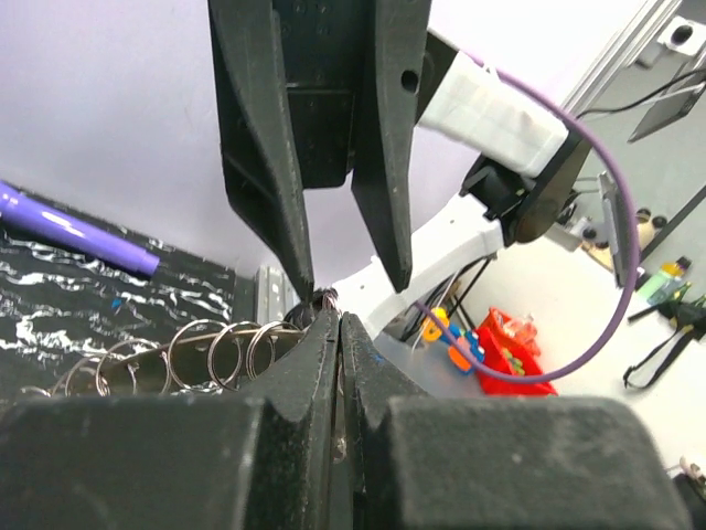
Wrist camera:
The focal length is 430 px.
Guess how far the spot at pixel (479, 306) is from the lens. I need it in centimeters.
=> Roughly 310.8 cm.
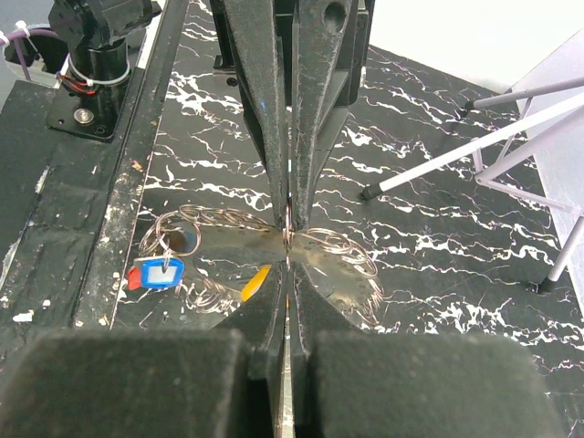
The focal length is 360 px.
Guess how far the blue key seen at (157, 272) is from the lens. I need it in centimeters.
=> Roughly 37.5 cm.
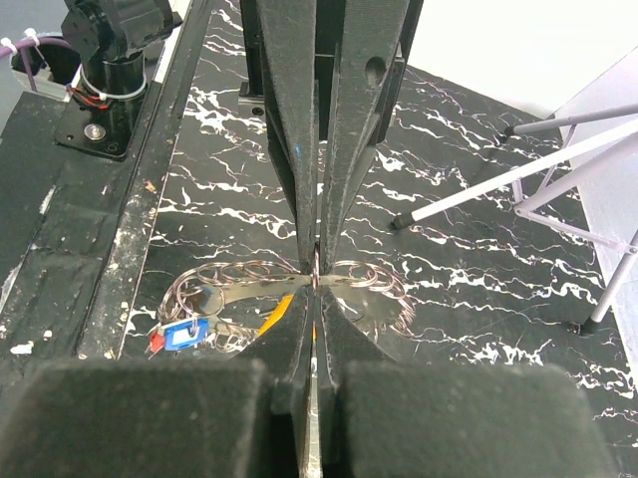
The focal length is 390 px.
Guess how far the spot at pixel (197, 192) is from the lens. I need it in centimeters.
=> Roughly 43.7 cm.
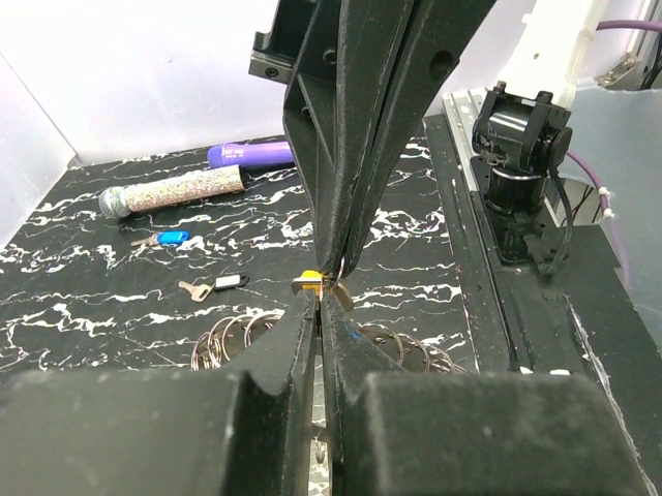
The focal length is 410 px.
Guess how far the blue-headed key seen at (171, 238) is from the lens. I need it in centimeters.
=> Roughly 58.8 cm.
